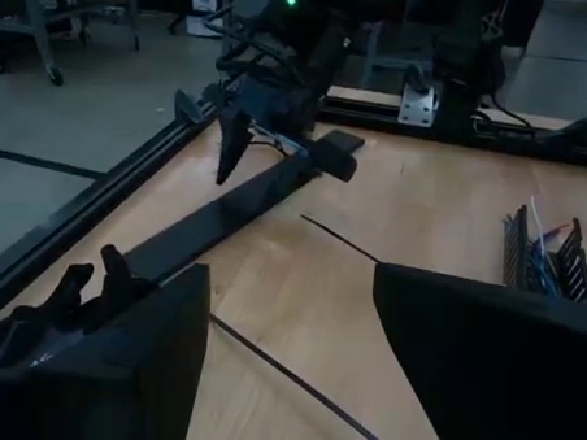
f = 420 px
In the wrist camera image, pointing straight at the thin black strip at column 224, row 325 requires the gripper to move down.
The lateral shift required before the jaws line up with the thin black strip at column 224, row 325 is 4.0 cm left.
In the pointing direction, the distance still to close between the jaws and the thin black strip at column 224, row 325 is 19.3 cm.
